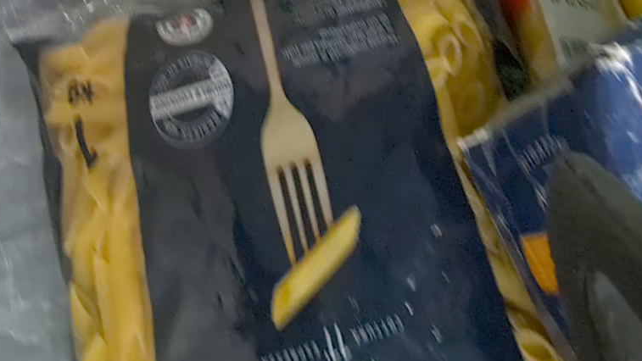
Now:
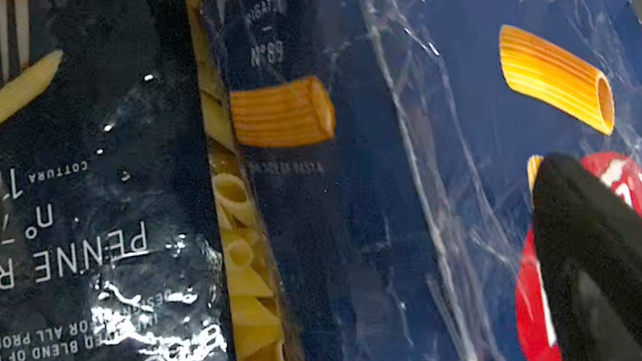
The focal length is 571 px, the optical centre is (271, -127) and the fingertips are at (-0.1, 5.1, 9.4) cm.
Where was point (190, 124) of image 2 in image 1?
[482, 275]
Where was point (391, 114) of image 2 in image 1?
out of view
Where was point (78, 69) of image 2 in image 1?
[374, 224]
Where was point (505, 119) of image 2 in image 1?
out of view
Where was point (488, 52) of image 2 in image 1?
out of view
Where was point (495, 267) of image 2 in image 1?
out of view
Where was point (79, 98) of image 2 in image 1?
[380, 252]
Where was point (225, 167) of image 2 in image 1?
[525, 324]
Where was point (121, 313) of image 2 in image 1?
out of view
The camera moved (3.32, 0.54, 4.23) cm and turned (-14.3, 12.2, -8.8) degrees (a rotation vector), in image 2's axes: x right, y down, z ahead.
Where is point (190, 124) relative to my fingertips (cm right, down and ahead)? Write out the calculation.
In image 1: (482, 275)
Lens distortion: small
Without the rotation = (482, 275) rotated by (14.3, -12.2, 8.8) degrees = (292, 93)
Shift in x = 292 - 190 = 102 px
Pixels from centre = 292 - 271 = 21 px
Depth = (focal length * move right - pixels from centre * move ahead) / shift = (571 * 3.32 - 21 * 4.23) / 102 = (1895.72 - 88.83) / 102 = 1806.89 / 102 = 17.7 cm
Right of the camera ~ -2.5 cm
Down from the camera ~ 7.3 cm
From the fingertips = (right, down, depth) - fingertips = (-2.5, 7.3, 17.7) - (-0.1, 5.1, 9.4) = (-2.4, 2.2, 8.3) cm
Would closing now pinch that exact spot? no
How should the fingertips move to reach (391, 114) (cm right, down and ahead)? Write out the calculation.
In image 1: out of view, so can't triangulate
Depth ~ 12.7 cm
Right of the camera ~ 2.7 cm
Down from the camera ~ 5.0 cm
From the fingertips = (right, down, depth) - fingertips = (2.7, 5.0, 12.7) - (-0.1, 5.1, 9.4) = (2.8, -0.1, 3.3) cm
Would closing now pinch that exact spot? no
